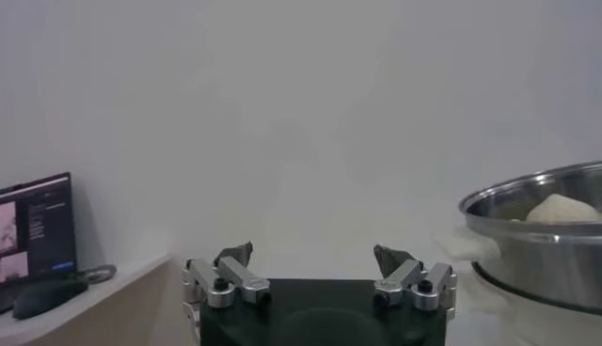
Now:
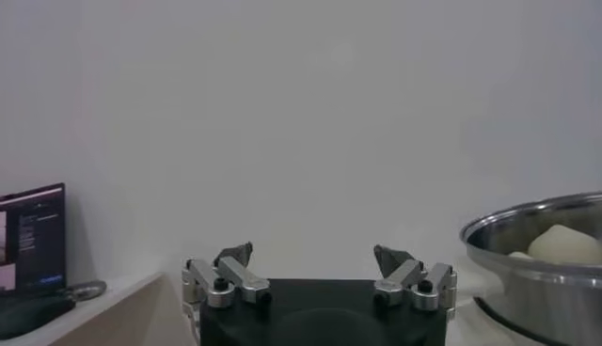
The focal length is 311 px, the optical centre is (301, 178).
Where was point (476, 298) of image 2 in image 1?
[474, 263]
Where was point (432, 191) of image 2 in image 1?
[432, 169]
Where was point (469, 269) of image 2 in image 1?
[467, 237]
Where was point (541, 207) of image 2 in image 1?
[538, 179]
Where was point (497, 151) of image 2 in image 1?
[497, 128]
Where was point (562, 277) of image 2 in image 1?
[556, 237]
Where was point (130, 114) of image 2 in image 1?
[131, 101]
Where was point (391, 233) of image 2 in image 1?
[393, 212]
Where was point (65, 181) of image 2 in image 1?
[71, 170]
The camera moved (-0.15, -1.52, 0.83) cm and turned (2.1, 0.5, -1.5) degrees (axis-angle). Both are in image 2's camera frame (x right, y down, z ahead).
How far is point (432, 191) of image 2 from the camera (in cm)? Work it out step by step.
Match in image 1: (432, 169)
Lens distortion: small
Corrected for the turn = (432, 169) rotated by (-2.1, -0.5, 1.5) degrees = (429, 184)
Disparity in y = 184 - 191 = -7 px, too small to triangulate
Estimated depth ≈ 66.4 cm
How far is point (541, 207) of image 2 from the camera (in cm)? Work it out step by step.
Match in image 1: (538, 179)
Lens distortion: small
Corrected for the turn = (538, 179) rotated by (-2.1, -0.5, 1.5) degrees = (534, 196)
Disparity in y = 196 - 207 = -11 px
Pixels from centre = 196 - 178 = 18 px
Depth = (focal length * move down - pixels from centre * move ahead) / disparity = (311 * (-1.52) - 18 * 0.83) / (-11) = (-472.72 - 14.94) / (-11) = -487.66 / (-11) = 44.3 cm
